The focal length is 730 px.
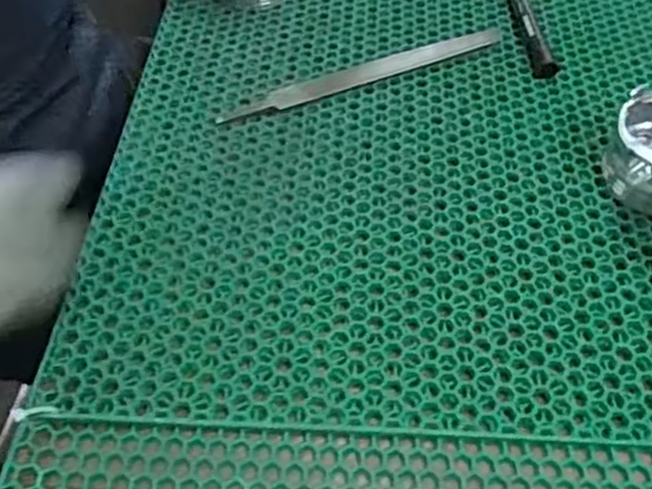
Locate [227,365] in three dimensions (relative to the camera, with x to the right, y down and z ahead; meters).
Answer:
(-0.055, 0.068, 0.419)

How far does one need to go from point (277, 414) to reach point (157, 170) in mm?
199

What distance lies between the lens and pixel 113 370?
417 millimetres

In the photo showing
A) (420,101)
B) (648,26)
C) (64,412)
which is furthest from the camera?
(648,26)

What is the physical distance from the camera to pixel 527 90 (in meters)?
0.557

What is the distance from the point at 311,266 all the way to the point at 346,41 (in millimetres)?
225

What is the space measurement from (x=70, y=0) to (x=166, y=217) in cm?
28.1

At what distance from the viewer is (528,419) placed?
0.400 m

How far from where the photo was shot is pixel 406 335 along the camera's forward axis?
42.9cm

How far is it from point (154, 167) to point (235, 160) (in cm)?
5.6

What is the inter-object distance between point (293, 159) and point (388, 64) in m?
0.122

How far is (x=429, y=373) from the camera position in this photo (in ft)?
1.361

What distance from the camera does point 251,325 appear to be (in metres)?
0.434

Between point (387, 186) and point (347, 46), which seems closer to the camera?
point (387, 186)

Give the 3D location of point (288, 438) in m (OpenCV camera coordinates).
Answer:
(-0.019, 0.103, 0.394)

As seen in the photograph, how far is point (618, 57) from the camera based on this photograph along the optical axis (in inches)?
22.92

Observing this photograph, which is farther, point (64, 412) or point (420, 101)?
point (420, 101)

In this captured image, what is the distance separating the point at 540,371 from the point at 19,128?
0.455 meters

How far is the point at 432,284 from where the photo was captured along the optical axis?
451mm

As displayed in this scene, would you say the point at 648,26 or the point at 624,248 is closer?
the point at 624,248

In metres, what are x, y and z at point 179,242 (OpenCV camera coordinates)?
(-0.093, -0.001, 0.471)

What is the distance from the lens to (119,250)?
467mm

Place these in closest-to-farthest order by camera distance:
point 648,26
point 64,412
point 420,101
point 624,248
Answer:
point 64,412 < point 624,248 < point 420,101 < point 648,26
